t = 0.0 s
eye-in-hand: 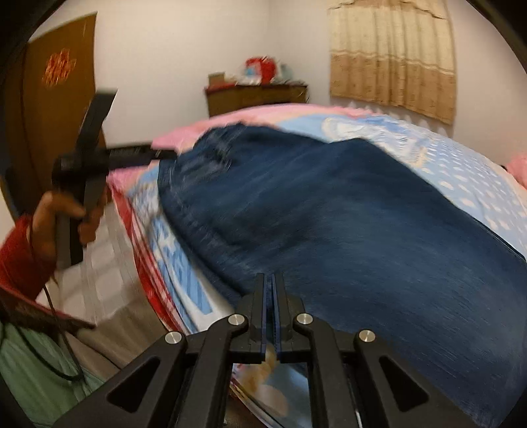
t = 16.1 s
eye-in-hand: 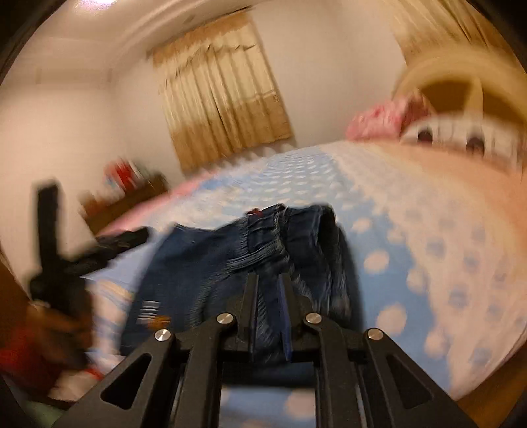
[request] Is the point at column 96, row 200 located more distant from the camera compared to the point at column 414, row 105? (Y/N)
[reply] Y
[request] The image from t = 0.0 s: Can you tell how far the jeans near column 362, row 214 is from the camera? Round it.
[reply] 0.17 m
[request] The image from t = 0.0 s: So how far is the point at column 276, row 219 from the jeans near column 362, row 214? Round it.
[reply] 0.08 m
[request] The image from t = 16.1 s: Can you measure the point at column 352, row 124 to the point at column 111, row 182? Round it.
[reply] 2.66 m
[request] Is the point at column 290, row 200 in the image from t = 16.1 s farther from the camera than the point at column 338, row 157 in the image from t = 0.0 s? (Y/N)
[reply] Y
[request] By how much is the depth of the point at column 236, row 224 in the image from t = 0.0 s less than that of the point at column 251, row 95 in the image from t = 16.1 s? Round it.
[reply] 1.74 m
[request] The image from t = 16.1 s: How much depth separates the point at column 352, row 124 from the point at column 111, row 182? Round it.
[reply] 0.79 m
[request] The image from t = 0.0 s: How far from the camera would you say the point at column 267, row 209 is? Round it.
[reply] 0.19 m
